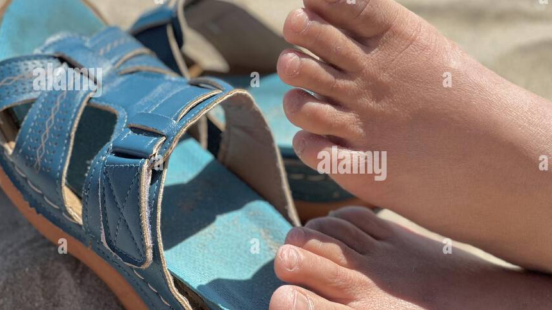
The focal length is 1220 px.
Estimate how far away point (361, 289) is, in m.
0.51
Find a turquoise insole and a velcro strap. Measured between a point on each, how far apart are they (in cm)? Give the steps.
Turquoise insole: at (193, 189), depth ≈ 56.2 cm
Velcro strap: at (140, 166), depth ≈ 48.1 cm
Difference across the image ≈ 1.4 cm
Depth difference = 56.2 − 48.1 = 8.1 cm
Distance = √(difference across the image² + depth difference²) = √(1.4² + 8.1²) = 8.2 cm
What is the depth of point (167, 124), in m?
0.50
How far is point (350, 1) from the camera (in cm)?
51.2
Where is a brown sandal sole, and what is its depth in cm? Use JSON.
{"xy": [118, 289], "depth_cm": 52.7}
